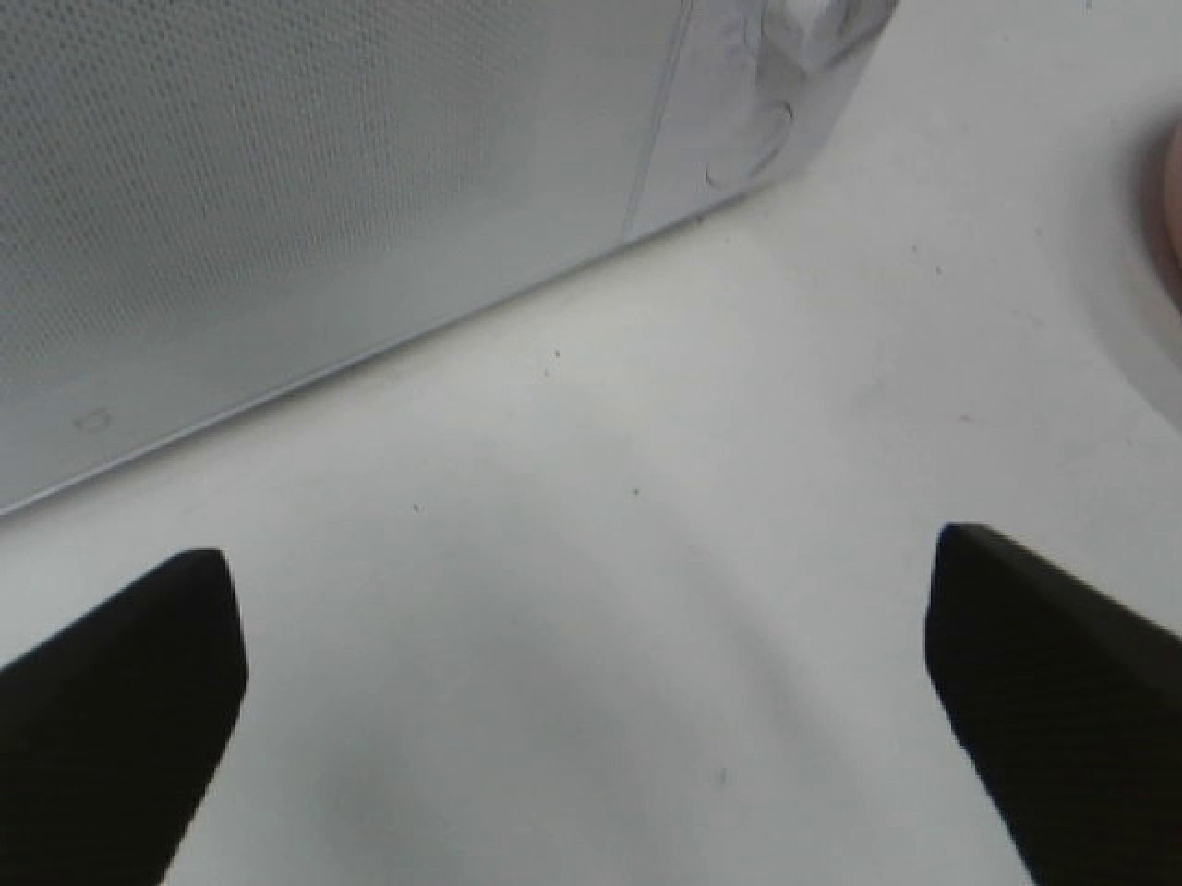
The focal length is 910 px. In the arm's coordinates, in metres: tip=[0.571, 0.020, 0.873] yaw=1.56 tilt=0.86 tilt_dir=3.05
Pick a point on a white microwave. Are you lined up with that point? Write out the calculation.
White microwave: at (255, 192)
Going straight down, the gripper lands at: (523, 771)
Offset right in the picture ≈ -0.069 m
Offset up in the picture ≈ 0.107 m
Picture right, in the arm's axes = (cos(yaw), sin(yaw)) = (cos(1.56), sin(1.56)) = (0.011, 1.000)
Picture up, in the arm's axes = (-sin(yaw), cos(yaw)) = (-1.000, 0.011)
Move = offset right · picture right + offset up · picture up = -0.069 · (0.011, 1.000) + 0.107 · (-1.000, 0.011) = (-0.108, -0.068) m
New position = tip + move = (0.571, 0.020) + (-0.108, -0.068) = (0.463, -0.048) m
Distance to move = √((-0.108)² + (-0.068)²) = 0.128 m
Lined up (within 0.02 m)? 0.128 ≥ 0.02, so no
